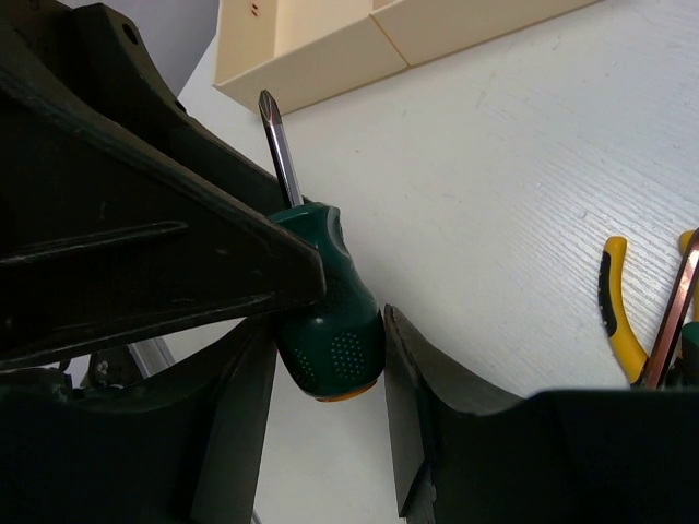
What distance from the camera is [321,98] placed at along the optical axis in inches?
16.13

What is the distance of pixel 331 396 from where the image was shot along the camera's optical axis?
0.411 ft

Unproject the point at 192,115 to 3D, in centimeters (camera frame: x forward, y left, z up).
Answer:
(53.3, 19.7, 19.2)

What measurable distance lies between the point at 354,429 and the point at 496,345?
0.423 ft

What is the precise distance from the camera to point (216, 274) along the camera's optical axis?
10.4 centimetres

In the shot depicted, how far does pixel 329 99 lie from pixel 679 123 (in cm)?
27.9

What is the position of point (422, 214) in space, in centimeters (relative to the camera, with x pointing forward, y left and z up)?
(33.6, -5.7, 4.3)

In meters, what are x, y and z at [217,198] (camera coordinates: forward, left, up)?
(0.100, 0.031, 0.017)

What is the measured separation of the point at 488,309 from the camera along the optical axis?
29.5 centimetres

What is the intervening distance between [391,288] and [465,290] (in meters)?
0.060

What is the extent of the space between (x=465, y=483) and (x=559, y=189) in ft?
0.901

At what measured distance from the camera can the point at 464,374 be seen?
88 mm

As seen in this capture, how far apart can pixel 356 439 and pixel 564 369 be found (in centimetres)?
16.0

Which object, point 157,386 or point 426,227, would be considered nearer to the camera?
point 157,386

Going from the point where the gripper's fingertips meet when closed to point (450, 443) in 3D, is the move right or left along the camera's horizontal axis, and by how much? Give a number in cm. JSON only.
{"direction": "right", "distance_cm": 1.8}

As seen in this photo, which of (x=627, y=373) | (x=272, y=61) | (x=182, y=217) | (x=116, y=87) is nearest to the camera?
(x=182, y=217)

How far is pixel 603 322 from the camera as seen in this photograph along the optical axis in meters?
0.257

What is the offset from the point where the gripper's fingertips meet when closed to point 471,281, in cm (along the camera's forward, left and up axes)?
(15.6, -9.3, 0.8)

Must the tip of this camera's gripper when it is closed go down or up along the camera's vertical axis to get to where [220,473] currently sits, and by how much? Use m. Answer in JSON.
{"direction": "down", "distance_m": 0.020}

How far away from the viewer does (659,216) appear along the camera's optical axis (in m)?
0.252

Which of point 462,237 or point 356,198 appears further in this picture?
point 356,198

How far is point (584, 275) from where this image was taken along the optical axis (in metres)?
0.267

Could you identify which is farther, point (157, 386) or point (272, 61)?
point (272, 61)

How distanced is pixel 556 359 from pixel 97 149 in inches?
10.53

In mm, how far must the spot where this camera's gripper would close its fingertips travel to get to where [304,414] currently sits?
240

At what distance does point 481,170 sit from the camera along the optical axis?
1.038 ft

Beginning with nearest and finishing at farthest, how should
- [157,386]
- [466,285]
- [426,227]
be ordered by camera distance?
[157,386], [466,285], [426,227]
